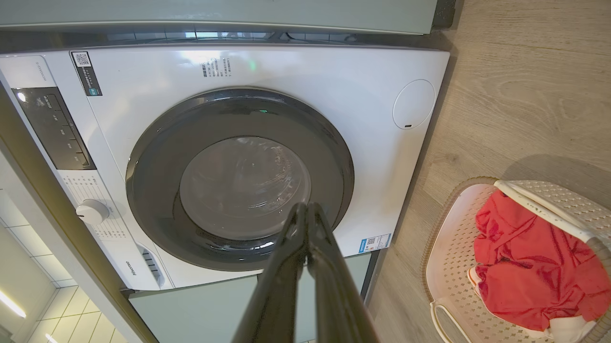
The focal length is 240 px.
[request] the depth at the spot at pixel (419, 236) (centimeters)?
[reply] 69.6 centimeters
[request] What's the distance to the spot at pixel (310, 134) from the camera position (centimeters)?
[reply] 47.8 centimeters
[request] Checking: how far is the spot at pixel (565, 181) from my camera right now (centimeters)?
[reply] 34.9 centimeters
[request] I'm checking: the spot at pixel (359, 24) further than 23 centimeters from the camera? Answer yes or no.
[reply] Yes
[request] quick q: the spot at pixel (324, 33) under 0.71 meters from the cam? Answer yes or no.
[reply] Yes
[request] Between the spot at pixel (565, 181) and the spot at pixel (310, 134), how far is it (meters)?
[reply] 0.428 meters
